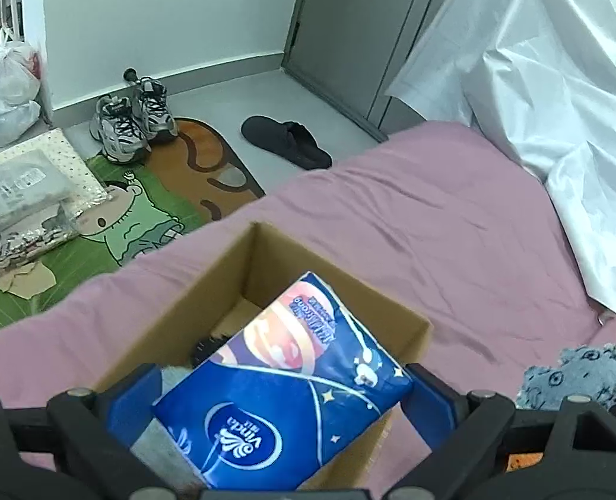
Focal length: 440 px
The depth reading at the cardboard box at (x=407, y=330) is 312 millimeters.
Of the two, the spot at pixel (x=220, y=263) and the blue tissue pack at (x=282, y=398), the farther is the spot at pixel (x=220, y=263).
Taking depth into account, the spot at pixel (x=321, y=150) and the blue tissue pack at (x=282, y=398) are 1211 millimeters apart.
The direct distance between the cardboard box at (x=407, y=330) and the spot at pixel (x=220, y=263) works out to 142 millimeters.
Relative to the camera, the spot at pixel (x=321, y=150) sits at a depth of 1281 millimeters.
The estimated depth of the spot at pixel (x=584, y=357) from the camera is 191 millimeters.
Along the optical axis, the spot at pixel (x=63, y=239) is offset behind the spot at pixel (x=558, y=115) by 188 millimeters.
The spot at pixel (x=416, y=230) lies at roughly 502 millimeters from the camera.
